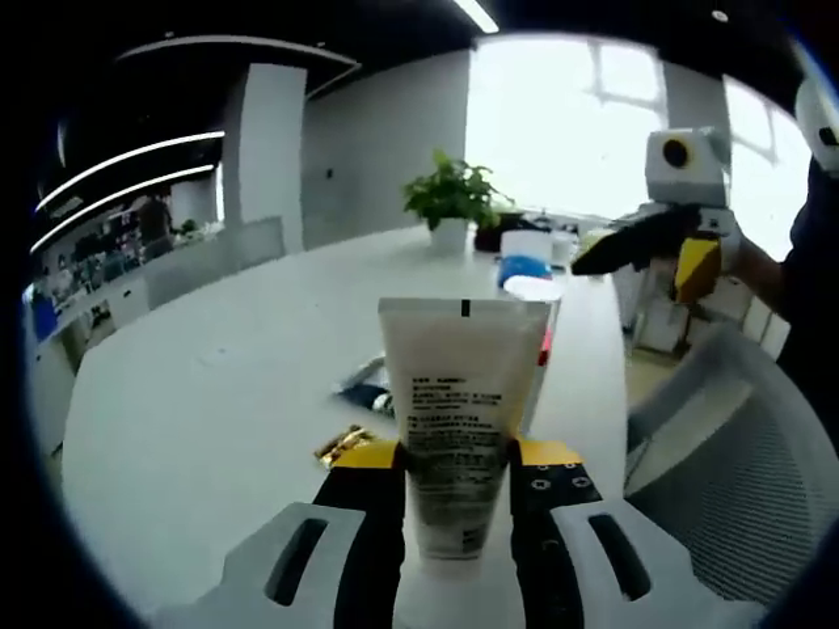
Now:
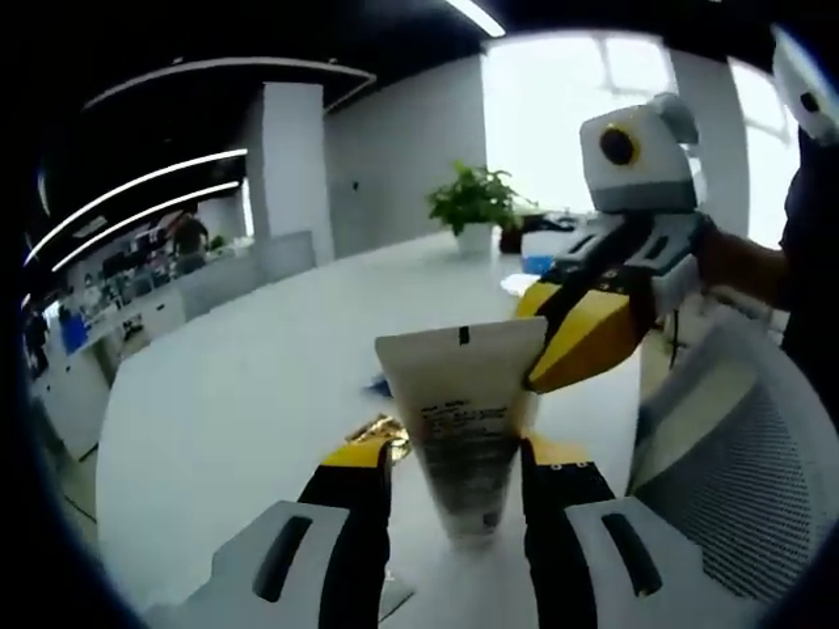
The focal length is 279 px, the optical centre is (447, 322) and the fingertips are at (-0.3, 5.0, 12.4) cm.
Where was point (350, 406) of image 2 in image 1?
[320, 415]
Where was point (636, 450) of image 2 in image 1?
[625, 457]
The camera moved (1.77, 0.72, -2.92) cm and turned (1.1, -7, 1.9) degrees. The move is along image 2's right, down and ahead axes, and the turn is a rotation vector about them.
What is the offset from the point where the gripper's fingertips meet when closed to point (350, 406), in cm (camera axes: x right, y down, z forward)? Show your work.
Match in image 1: (320, 415)
Lens distortion: too large to triangulate
Estimated depth ≈ 32.5 cm
Right of the camera ≈ -12.2 cm
Down from the camera ≈ 10.6 cm
Offset = (right, down, depth) − fingertips = (-12.2, 10.6, 32.5) − (-0.3, 5.0, 12.4) = (-11.9, 5.6, 20.1) cm
Is that point where the fingertips would close? no
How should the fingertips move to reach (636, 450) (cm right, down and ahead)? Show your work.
Match in image 1: (625, 457)
Lens distortion: significant, but it mostly cancels in the depth
With the camera's turn undone = (625, 457) rotated by (-1.1, 7, -1.9) degrees = (685, 470)
Shift in x = 685 − 636 = 49 px
Pixels from centre = 685 − 447 = 238 px
Depth = (focal length × move right − pixels from centre × move ahead) / shift = (279 × 1.77 − 238 × (-2.92)) / 49 = (493.83 − (-694.96)) / 49 = 1188.79 / 49 = 24.3 cm
Right of the camera ≈ 21.9 cm
Down from the camera ≈ 14.8 cm
Offset = (right, down, depth) − fingertips = (21.9, 14.8, 24.3) − (-0.3, 5.0, 12.4) = (22.2, 9.8, 11.9) cm
Is that point where the fingertips would close? no
